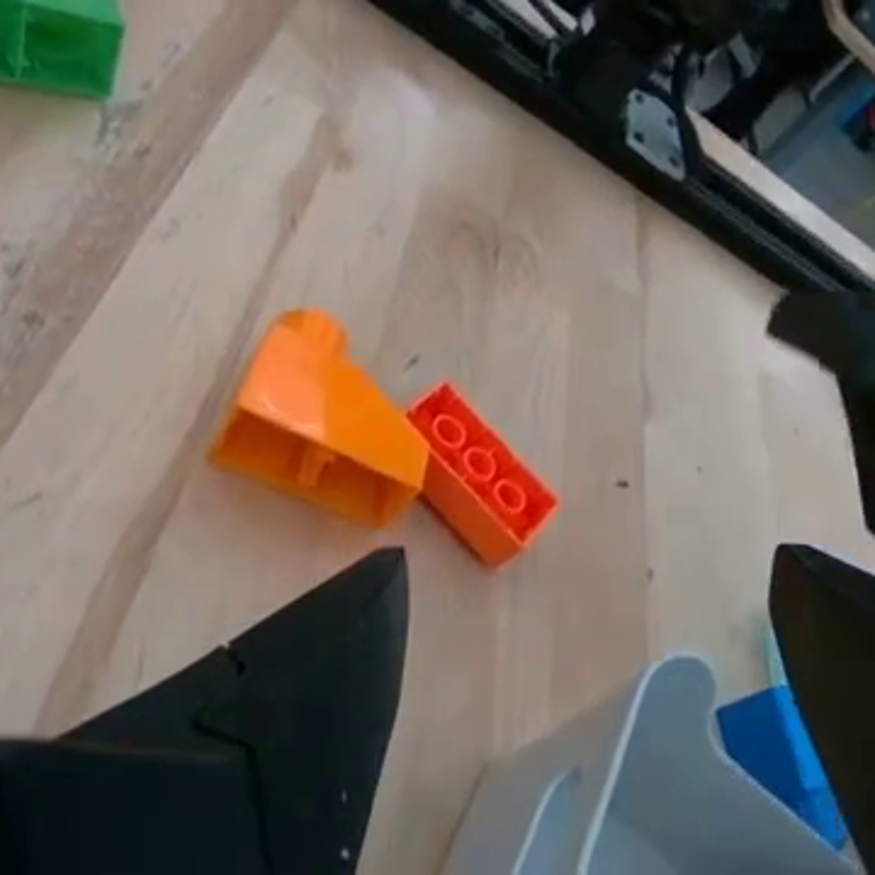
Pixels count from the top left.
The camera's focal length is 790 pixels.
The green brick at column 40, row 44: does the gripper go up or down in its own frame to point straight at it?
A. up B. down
A
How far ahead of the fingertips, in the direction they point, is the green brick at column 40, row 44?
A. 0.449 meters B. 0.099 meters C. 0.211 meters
C
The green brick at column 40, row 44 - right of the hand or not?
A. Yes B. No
B
